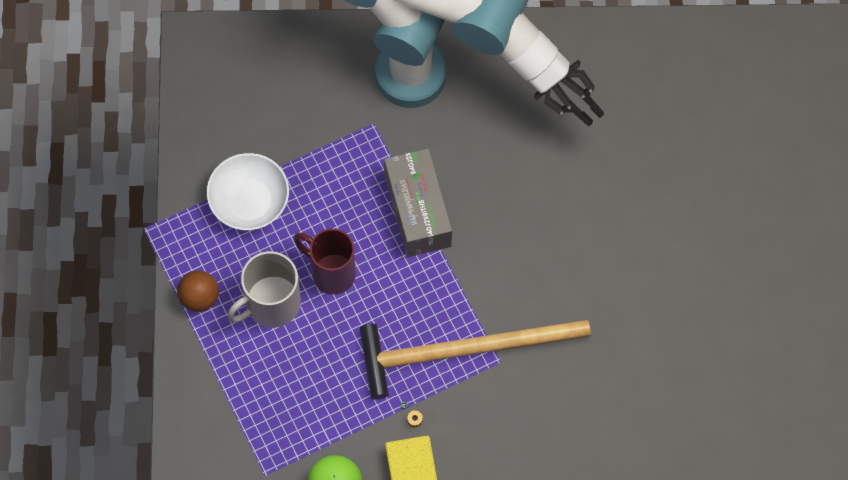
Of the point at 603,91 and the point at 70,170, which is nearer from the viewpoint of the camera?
the point at 603,91

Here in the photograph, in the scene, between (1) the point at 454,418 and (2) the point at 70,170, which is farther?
(2) the point at 70,170

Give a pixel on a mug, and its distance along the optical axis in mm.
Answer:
[330,259], 3497 mm

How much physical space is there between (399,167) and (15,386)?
1.19 m

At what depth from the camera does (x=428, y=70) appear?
11.623ft

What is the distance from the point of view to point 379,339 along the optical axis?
11.304 feet

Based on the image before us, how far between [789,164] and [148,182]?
1.42m

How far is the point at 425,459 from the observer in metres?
3.36

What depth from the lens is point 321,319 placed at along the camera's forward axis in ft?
11.38

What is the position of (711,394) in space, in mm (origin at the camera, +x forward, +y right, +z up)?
(3437, 427, -229)

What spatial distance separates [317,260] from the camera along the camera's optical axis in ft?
11.43

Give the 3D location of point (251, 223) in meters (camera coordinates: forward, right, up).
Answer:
(3.509, -0.261, 0.025)

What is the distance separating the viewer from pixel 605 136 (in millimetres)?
3575

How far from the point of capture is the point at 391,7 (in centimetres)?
334.5

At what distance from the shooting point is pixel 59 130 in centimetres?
450.6

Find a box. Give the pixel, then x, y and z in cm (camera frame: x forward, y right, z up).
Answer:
(417, 202), at (345.7, -1.0, 5.6)

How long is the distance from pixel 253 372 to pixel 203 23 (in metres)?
0.58

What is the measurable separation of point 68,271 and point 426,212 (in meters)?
1.18

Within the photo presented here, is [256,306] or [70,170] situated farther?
[70,170]
